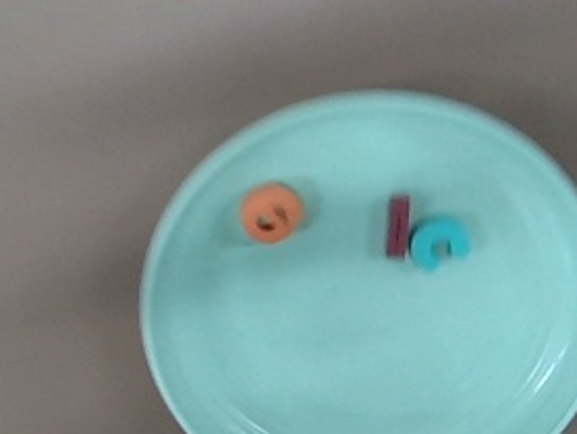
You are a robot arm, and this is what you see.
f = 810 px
1. How far does point (196, 102) lie from the point of view of this shot (millimeters)? Return JSON.
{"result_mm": 337}
2. How far does point (393, 98) lie from the point of view of this shot (millimeters)? Return JSON.
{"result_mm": 314}
3. How far does point (227, 424) lie from the point of view of this shot (millimeters)? Return JSON.
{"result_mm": 371}
4. How far does point (426, 237) lie from the point of view of this shot (millimeters)? Return JSON.
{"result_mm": 344}
5. How far does point (465, 106) lie from the point of view of this shot (millimeters)? Return JSON.
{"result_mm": 336}
